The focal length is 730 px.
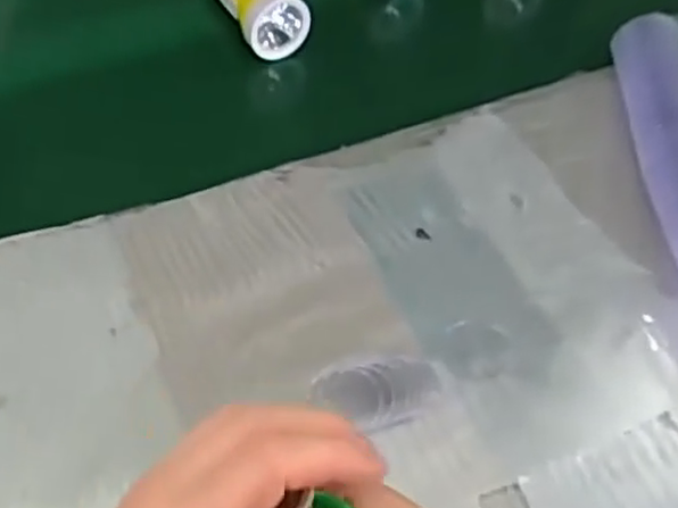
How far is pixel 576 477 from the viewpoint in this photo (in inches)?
16.47

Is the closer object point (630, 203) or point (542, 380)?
point (542, 380)

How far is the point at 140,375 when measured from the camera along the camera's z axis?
423 mm

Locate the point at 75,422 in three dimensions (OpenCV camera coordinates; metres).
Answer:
(-0.156, 0.100, 0.404)

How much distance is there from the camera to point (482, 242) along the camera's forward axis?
51.6cm

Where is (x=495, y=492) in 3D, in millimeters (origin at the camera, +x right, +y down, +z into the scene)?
(82, 131, 408)

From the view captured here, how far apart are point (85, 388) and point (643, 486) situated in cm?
31.9

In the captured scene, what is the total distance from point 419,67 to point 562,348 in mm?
368

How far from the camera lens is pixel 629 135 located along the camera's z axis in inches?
22.42

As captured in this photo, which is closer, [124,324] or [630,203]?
[124,324]

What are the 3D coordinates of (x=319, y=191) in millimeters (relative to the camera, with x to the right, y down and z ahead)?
(-17, -43, 526)

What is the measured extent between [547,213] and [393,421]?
19.9cm

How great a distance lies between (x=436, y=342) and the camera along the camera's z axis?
1.533 feet

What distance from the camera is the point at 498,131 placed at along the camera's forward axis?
57.4 cm

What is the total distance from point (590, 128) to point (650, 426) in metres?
0.228

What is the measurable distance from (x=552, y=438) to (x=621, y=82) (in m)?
0.297

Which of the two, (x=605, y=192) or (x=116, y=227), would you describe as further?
(x=605, y=192)

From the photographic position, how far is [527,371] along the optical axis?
0.459 meters

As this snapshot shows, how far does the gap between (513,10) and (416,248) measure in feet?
1.112

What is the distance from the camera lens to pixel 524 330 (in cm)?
47.7

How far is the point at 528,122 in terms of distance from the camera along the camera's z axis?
579 millimetres

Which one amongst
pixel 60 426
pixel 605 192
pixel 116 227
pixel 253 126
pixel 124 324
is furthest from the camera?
pixel 253 126

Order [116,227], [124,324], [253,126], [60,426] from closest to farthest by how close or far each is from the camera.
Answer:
[60,426] < [124,324] < [116,227] < [253,126]
